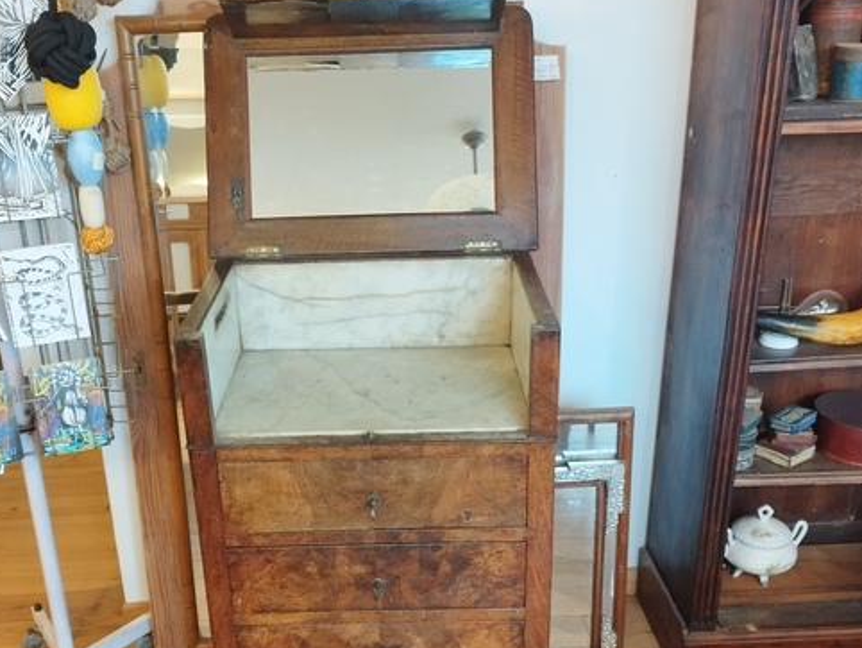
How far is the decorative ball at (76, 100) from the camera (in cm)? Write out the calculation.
Opposite edges: (83, 74), (97, 126)
Real span ≈ 8.1 cm
Span in the image = sqrt((97 - 83)^2 + (126 - 74)^2) = 54 px
Focal length ≈ 990 px
Depth = focal length * real span / span in the image = 990 * 8.1 / 54 = 148.5 cm
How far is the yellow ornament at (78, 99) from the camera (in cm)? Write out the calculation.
Opposite edges: (83, 74), (97, 126)
Real span ≈ 8.0 cm
Span in the image = sqrt((97 - 83)^2 + (126 - 74)^2) = 54 px
Depth = focal length * real span / span in the image = 990 * 8.0 / 54 = 146.7 cm
